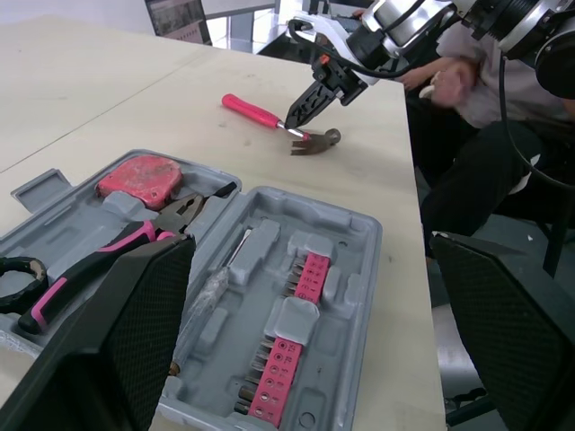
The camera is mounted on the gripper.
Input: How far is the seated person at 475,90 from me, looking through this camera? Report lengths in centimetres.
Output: 89.1 cm.
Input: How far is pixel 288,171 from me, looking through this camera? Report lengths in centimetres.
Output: 38.9 cm.
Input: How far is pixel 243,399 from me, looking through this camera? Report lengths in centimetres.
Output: 18.4 cm.
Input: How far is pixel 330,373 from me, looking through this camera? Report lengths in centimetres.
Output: 20.4 cm.
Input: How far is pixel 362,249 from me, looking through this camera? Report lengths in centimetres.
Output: 28.8 cm.
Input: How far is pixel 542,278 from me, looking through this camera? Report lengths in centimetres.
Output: 6.7 cm.
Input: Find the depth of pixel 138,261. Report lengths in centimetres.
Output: 7.2 cm.
